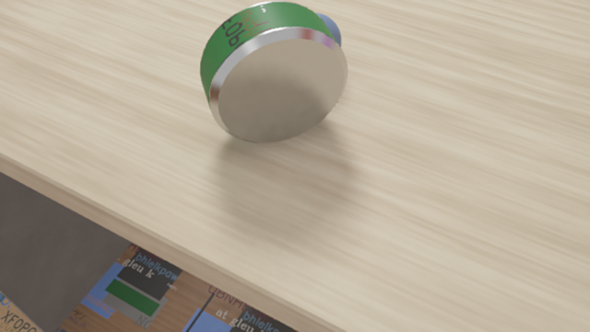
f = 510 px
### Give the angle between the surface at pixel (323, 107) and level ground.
90 degrees

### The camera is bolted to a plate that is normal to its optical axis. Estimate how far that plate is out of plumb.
50 degrees

